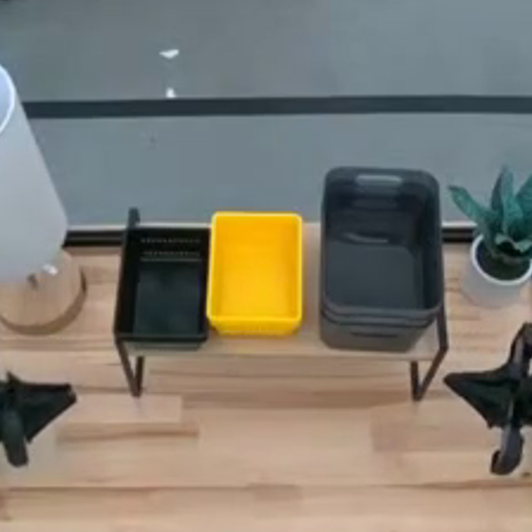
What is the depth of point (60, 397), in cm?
91.6
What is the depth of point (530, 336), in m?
0.892
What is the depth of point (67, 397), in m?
0.923
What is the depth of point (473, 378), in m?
0.893
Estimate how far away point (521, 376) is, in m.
0.878
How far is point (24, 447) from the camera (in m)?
0.838
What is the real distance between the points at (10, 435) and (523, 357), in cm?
60.1
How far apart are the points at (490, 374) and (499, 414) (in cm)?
5.2
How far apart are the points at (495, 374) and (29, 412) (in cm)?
55.0
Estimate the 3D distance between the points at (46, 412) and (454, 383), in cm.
48.7
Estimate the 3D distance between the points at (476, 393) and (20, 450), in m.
0.522
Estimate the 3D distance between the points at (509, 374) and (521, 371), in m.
0.020
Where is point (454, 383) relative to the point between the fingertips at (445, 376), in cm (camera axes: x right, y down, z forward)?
0.9, 0.8, -1.0
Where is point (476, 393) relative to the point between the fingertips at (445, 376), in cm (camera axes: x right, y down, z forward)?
3.0, 1.9, -2.2
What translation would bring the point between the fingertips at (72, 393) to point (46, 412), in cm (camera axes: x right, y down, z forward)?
-2.3, 2.1, -3.4
